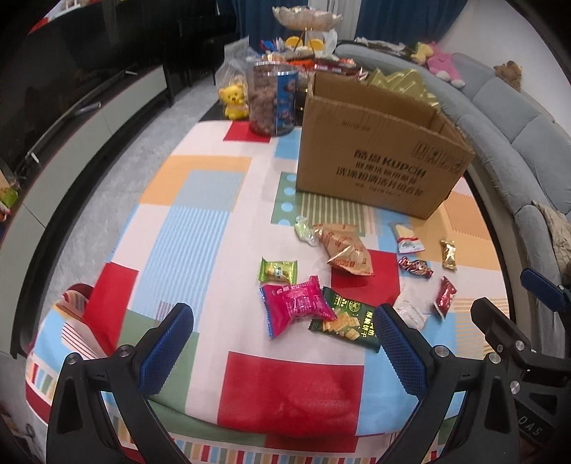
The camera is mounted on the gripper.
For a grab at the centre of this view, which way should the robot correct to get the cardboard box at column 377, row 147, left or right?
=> Right.
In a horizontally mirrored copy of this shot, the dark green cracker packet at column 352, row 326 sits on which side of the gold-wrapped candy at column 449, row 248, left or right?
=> Right.
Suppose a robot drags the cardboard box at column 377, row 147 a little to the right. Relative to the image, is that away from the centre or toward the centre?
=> Away from the centre.
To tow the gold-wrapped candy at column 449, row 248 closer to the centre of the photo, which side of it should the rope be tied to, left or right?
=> Left.
